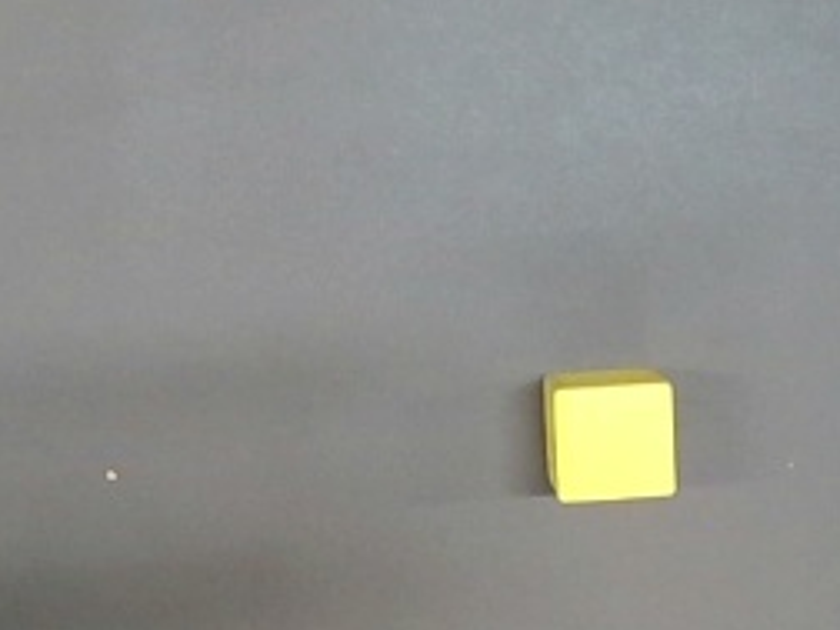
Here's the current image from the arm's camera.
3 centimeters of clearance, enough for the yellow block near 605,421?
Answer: No.
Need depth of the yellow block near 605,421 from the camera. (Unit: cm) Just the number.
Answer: 54.3
